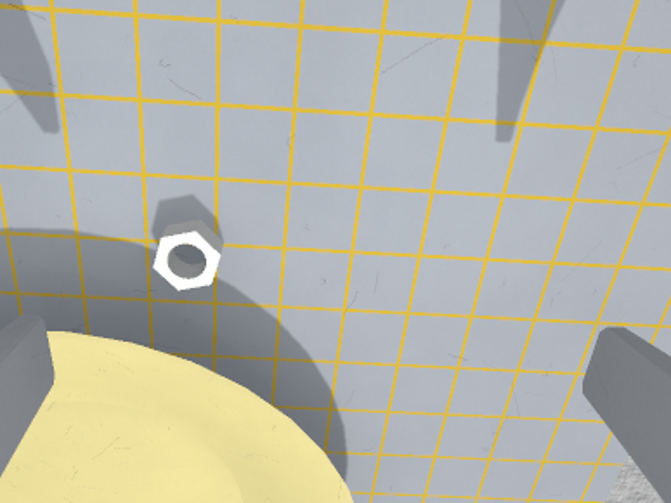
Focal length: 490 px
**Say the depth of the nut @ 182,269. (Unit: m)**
0.13m

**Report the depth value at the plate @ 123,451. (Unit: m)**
0.16m

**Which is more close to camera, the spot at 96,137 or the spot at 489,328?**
the spot at 96,137

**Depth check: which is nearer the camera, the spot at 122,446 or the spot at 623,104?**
the spot at 623,104

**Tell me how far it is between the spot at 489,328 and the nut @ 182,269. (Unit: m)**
0.09m

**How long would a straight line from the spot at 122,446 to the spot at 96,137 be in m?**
0.10m

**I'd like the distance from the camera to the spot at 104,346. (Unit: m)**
0.12m

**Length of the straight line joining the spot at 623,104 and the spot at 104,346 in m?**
0.14m

